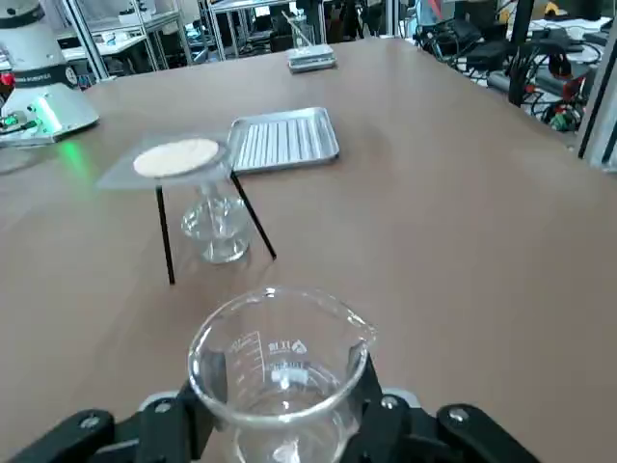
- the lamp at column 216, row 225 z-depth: 15.8 inches.
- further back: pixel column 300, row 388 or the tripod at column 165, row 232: The tripod at column 165, row 232.
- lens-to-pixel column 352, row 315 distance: 5.9 inches.
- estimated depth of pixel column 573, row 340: 11.6 inches.
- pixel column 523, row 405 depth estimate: 10.1 inches.
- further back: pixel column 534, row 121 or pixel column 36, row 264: Pixel column 534, row 121.
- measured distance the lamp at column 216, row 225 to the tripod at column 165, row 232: 2.1 inches.
